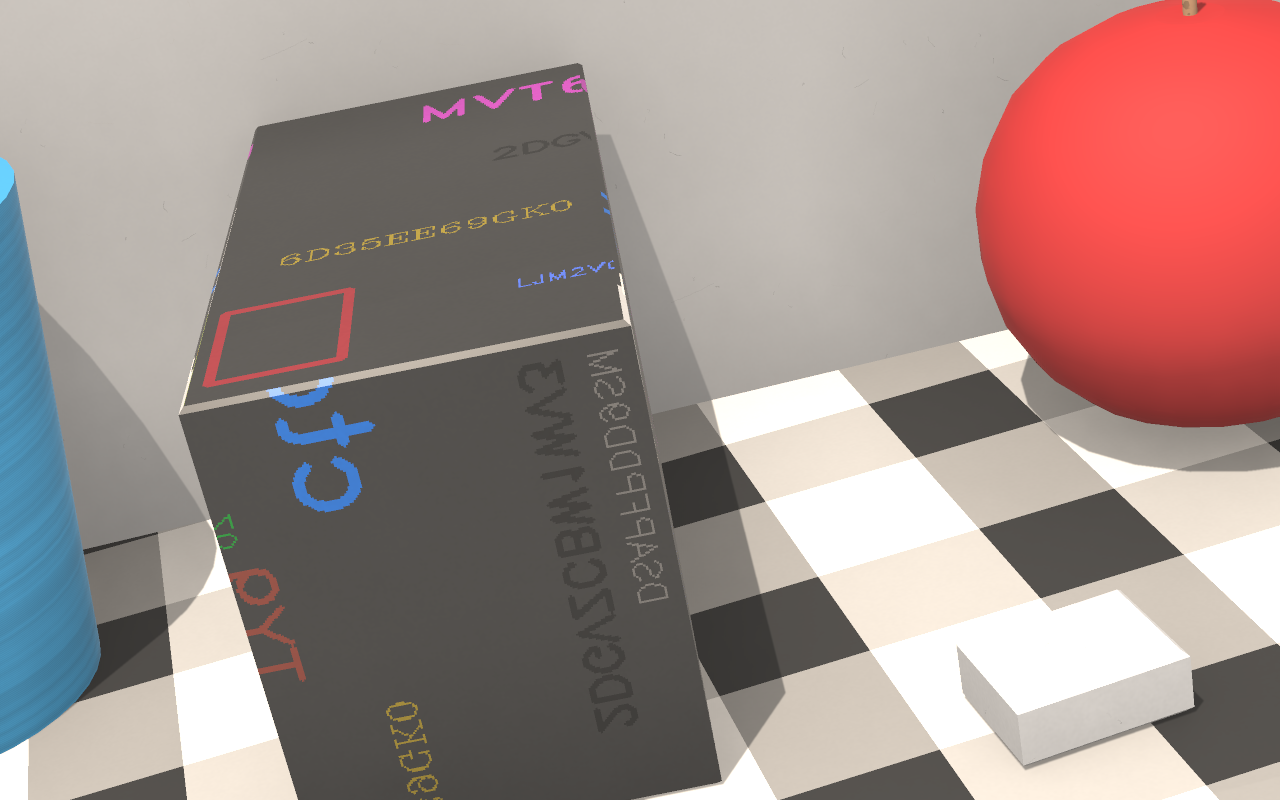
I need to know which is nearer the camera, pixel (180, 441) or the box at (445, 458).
The box at (445, 458), I think.
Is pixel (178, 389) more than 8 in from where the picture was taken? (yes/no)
Yes.
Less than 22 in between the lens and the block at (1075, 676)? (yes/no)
Yes.
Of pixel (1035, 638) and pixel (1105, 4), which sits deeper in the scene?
I think pixel (1105, 4).
